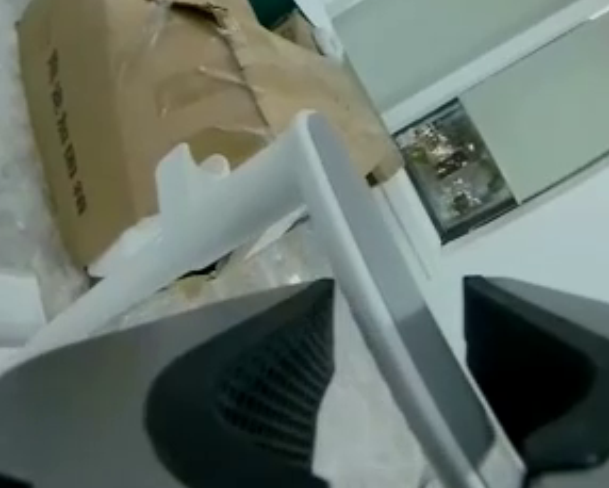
The camera sees pixel (x=575, y=263) at a depth of 139 centimeters.
The distance between the camera and pixel (x=271, y=22) comes out to 124 centimeters.
Looking through the camera, pixel (x=116, y=111) is about 43 centimeters away.
From the viewpoint of this photo, pixel (x=478, y=220) is 172 centimeters away.
Pixel (x=271, y=22) and pixel (x=575, y=263) sit about 199 centimeters from each other.
Pixel (x=271, y=128) appears at a camera distance of 40 centimeters.
The distance from the camera to pixel (x=201, y=20) is 41 centimeters.
